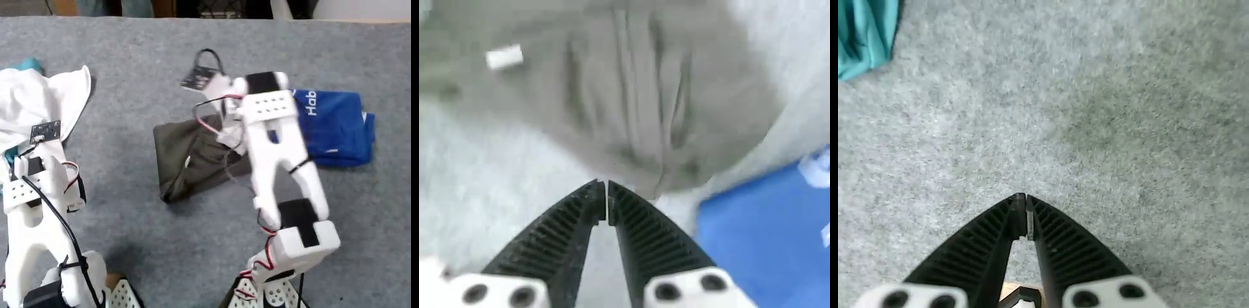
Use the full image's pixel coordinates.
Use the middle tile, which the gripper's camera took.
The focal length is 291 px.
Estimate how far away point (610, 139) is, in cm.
19.6
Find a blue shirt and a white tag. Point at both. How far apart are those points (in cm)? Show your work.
Blue shirt: pixel (766, 211), depth ≈ 19.9 cm
White tag: pixel (504, 56), depth ≈ 17.6 cm
Difference in the image plane ≈ 19.5 cm
Depth difference = 19.9 - 17.6 = 2.3 cm
Total distance = sqrt(difference in the image plane^2 + depth difference^2) = sqrt(19.5^2 + 2.3^2) = 19.6 cm
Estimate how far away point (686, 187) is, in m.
0.213
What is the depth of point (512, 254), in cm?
8.8
